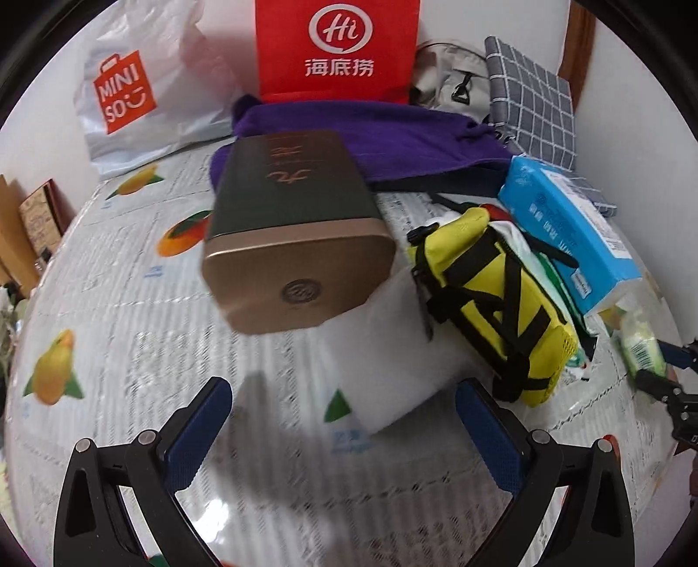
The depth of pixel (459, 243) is 4 inches.
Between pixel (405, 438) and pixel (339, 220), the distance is 4 inches.
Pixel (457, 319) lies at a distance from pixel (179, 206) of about 9 inches.
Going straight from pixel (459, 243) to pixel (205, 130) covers 13 inches.
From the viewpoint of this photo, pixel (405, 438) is 4 inches away.
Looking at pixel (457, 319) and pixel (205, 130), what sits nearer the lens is pixel (457, 319).
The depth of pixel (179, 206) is 8 inches.
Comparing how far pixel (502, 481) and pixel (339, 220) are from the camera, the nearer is pixel (502, 481).
